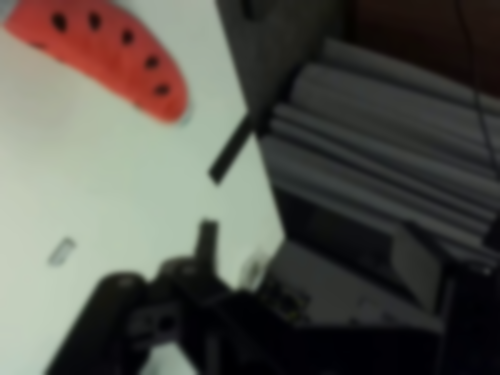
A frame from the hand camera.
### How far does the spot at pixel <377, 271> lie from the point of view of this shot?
Approximately 381.1cm

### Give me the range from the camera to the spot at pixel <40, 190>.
Approximately 31.5cm

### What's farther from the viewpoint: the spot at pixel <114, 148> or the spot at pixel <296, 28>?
The spot at pixel <296, 28>

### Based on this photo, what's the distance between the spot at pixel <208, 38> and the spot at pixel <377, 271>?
Approximately 375.3cm

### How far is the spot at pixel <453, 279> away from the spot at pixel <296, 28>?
Approximately 268.3cm

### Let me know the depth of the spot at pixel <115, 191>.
Approximately 40.2cm

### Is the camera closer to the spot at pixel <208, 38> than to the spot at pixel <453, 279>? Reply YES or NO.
NO

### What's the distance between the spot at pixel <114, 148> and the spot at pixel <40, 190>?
Approximately 8.2cm

